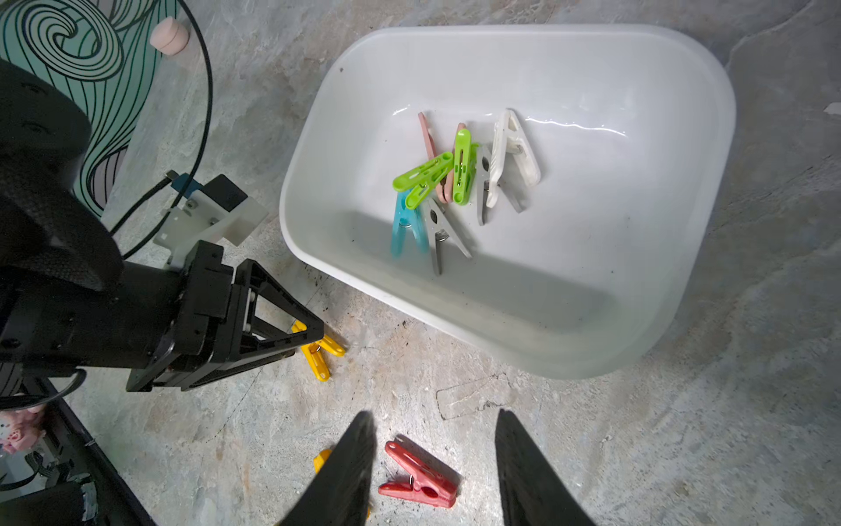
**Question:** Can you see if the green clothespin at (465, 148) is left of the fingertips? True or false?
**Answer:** false

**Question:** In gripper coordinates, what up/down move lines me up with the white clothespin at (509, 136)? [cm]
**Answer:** up 6.7 cm

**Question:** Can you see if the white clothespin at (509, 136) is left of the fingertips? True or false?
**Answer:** false

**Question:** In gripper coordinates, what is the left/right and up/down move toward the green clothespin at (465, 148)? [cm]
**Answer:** right 2.6 cm, up 5.9 cm

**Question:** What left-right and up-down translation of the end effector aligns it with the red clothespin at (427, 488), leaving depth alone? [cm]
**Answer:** left 0.1 cm, down 12.9 cm

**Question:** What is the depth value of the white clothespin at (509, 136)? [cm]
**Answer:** 21.4 cm

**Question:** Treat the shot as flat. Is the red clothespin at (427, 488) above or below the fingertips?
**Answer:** below

